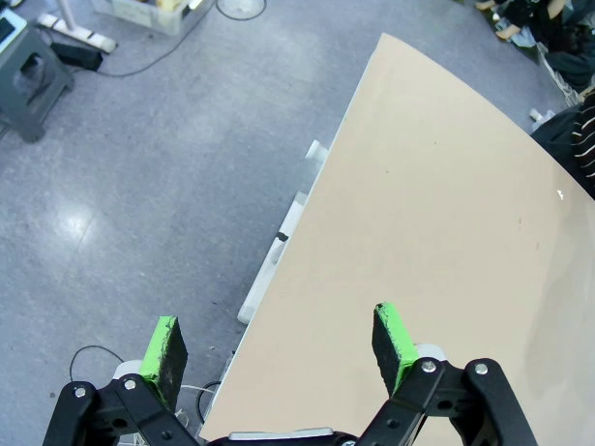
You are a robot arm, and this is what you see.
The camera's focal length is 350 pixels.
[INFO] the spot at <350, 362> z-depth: 0.38 metres.
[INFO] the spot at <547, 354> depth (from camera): 0.46 metres.
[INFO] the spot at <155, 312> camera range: 1.21 metres.
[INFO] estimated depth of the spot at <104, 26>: 1.38 metres.
